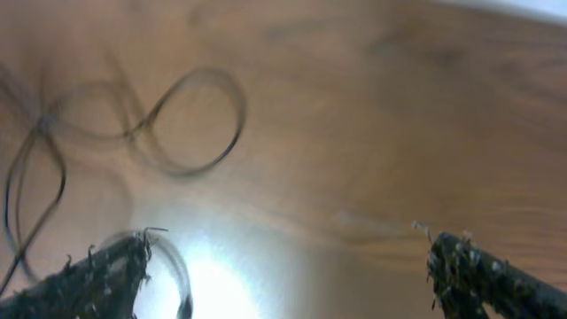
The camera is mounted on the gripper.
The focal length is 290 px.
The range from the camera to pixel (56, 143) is fifteen inches.
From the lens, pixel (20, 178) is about fifteen inches away.
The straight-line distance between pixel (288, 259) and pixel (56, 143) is fourteen inches.
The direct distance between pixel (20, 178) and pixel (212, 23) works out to thirteen inches.
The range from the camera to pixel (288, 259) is fourteen inches.
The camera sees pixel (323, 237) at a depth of fourteen inches.
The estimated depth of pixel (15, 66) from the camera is fifteen inches.
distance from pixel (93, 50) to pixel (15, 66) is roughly four inches
